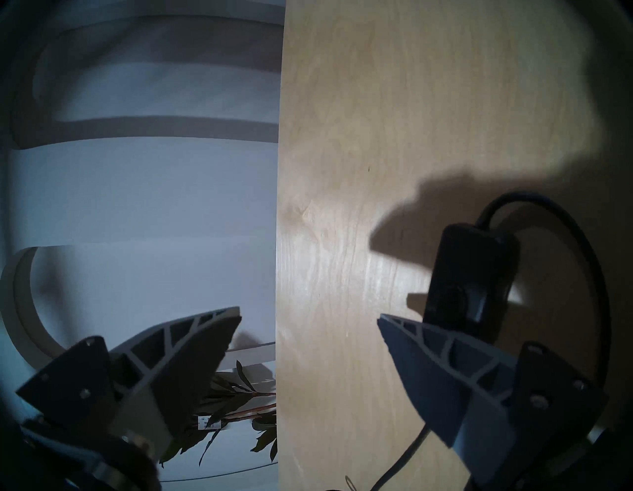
nearer to lens (the point at (263, 393) / the point at (473, 250)):
the point at (473, 250)
nearer to lens (the inline switch located at (469, 277) / the point at (196, 155)):
the inline switch located at (469, 277)
nearer to lens (the point at (280, 270) / the point at (204, 418)):
the point at (280, 270)
nearer to lens (the point at (487, 173) / the point at (244, 145)):
the point at (487, 173)
direct distance the point at (204, 418)–the inline switch located at (469, 277):
160.4 cm
